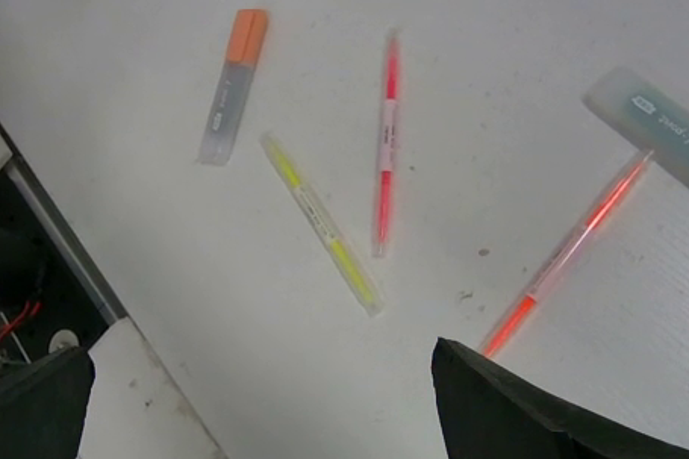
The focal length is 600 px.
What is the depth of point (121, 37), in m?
0.507
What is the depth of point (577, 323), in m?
0.319
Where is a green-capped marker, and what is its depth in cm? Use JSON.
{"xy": [688, 156], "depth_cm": 30.4}
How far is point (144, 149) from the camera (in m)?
0.472
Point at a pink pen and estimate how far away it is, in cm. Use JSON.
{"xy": [385, 140], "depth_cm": 38.1}
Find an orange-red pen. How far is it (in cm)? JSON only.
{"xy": [567, 258], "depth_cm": 32.5}
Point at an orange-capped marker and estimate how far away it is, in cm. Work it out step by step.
Pixel: (235, 100)
Endpoints: (213, 164), (254, 9)
Span in the image = sqrt((254 - 213)^2 + (164 - 9)^2) = 160 px
True span: about 11.7 cm
Distance = focal length * true span / span in the image = 600 * 11.7 / 160 = 43.9 cm
